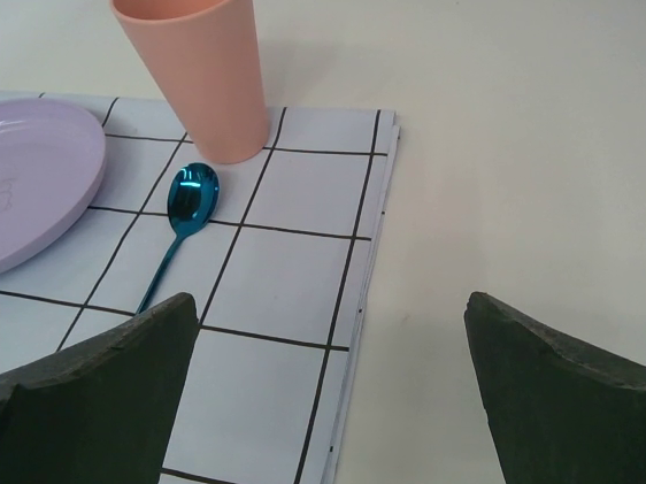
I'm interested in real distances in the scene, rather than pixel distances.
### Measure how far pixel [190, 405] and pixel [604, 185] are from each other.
31.7 cm

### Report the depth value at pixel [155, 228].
33.5 cm

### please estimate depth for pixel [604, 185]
32.0 cm

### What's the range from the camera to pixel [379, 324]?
27.1 cm

